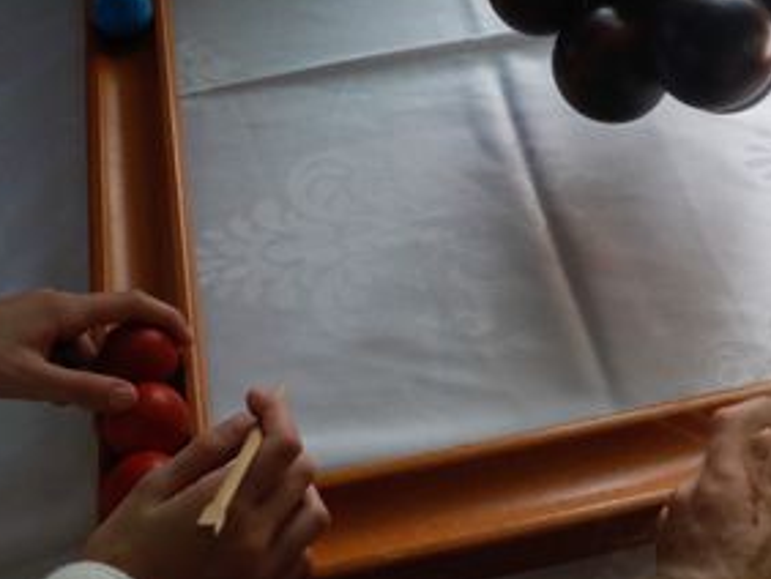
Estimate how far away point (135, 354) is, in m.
0.609
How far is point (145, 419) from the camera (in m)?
0.592
